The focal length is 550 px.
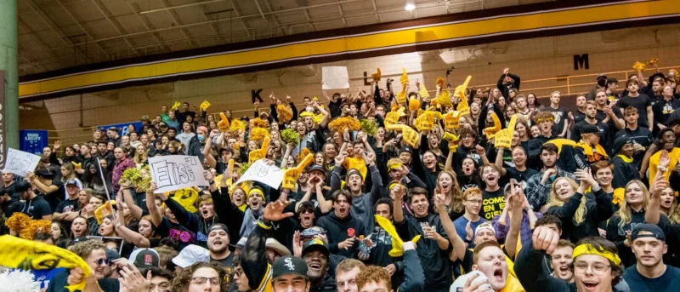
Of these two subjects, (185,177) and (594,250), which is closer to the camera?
(594,250)

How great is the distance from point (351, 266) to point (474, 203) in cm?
209

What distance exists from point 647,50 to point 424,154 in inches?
499

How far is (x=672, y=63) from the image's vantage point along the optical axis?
54.4 ft

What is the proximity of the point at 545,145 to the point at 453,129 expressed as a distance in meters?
2.45

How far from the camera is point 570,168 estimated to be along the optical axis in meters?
7.14

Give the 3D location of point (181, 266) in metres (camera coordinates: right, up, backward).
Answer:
(-1.38, -1.05, -4.81)

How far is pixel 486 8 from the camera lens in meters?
17.5

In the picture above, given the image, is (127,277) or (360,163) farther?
(360,163)

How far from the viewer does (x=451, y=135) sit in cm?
848

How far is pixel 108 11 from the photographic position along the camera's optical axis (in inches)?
728

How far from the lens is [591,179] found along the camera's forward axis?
468cm

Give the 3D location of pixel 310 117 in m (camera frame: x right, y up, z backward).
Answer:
(-0.57, 0.55, -10.79)

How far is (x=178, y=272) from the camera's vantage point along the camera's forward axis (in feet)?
13.4

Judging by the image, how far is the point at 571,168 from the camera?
7.14 m

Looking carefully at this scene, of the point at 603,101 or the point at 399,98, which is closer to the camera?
the point at 603,101

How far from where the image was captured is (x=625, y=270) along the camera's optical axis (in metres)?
4.06

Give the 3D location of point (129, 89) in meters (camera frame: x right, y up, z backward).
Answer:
(-8.11, 2.16, -21.23)

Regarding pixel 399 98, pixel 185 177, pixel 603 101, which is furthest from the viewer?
pixel 399 98

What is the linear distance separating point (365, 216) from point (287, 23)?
13.8 metres

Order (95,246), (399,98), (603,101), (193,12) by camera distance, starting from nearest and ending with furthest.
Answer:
(95,246), (603,101), (399,98), (193,12)

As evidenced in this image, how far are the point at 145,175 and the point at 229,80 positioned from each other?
14175mm

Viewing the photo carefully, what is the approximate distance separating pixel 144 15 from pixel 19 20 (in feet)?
14.0
